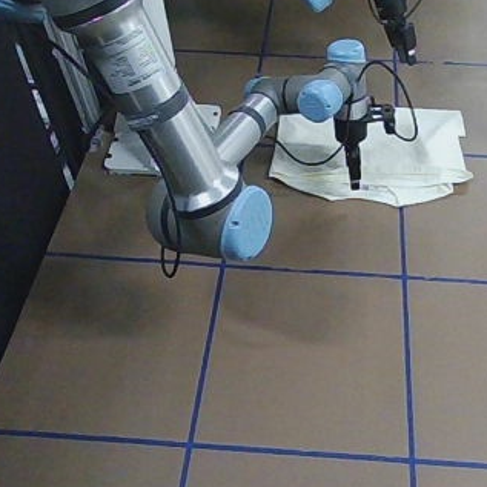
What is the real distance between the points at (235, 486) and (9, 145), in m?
0.821
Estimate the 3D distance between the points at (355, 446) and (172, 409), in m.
0.344
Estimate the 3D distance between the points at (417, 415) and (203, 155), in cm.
61.2
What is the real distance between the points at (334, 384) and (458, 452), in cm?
25.4
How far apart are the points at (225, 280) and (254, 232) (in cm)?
39.2
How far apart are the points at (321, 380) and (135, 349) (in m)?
0.373
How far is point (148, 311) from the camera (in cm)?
118.2
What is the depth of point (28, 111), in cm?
122.8
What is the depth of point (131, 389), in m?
1.081
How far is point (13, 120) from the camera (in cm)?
116.8
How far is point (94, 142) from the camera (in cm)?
146.3
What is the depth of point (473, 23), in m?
1.808
